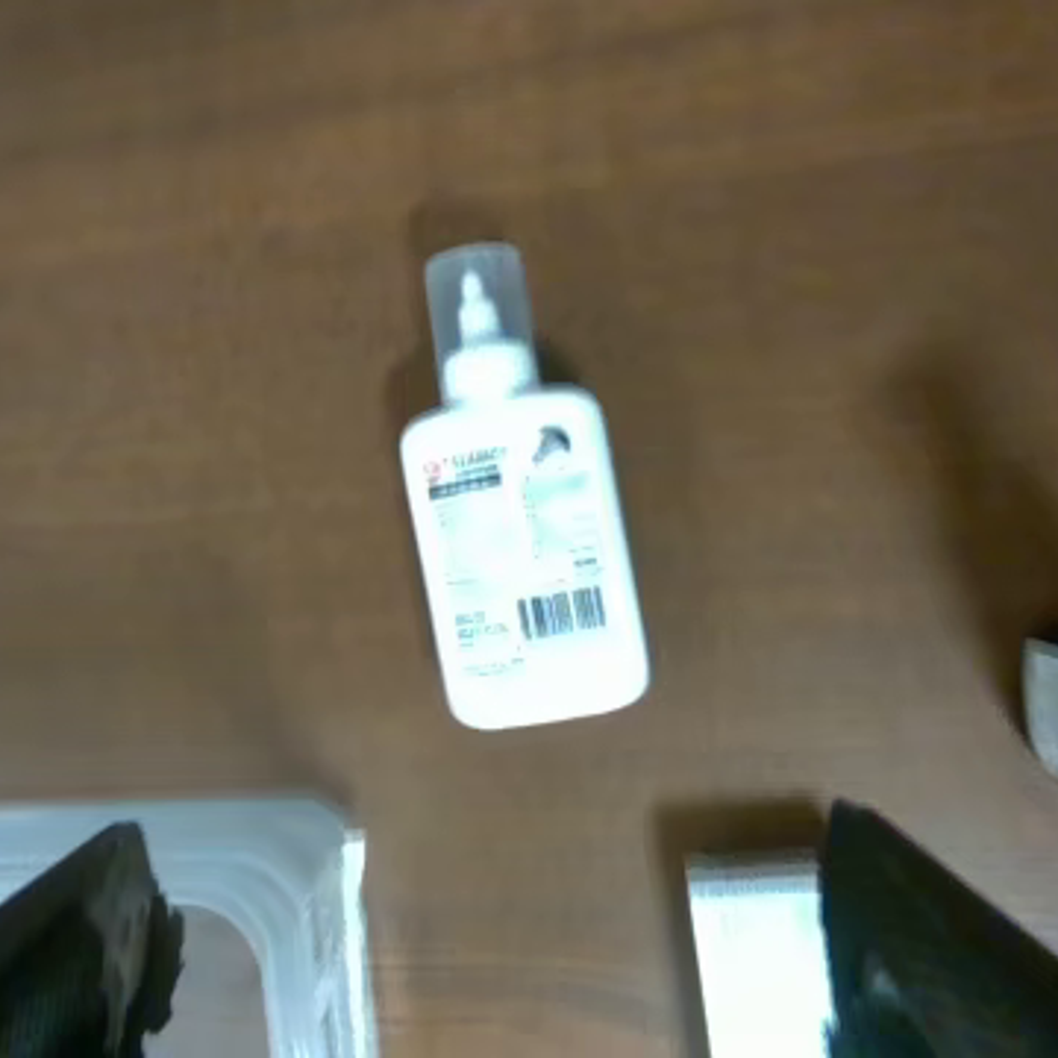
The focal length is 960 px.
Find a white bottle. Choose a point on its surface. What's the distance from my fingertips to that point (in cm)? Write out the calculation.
Where the fingertips would meet: pixel (445, 875), depth ≈ 9.5 cm
White bottle: pixel (509, 486), depth ≈ 27.9 cm
Forward = object depth - fingertip depth = 27.9 - 9.5 = 18.4 cm
Right of the fingertips ≈ 1.9 cm
Down from the fingertips ≈ -4.6 cm
Straight-line distance = √(forward² + right² + down²) = √(18.4² + 1.9² + (-4.6)²) = 19.1 cm
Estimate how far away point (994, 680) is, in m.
0.292
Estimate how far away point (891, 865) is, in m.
0.080
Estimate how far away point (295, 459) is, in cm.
32.9
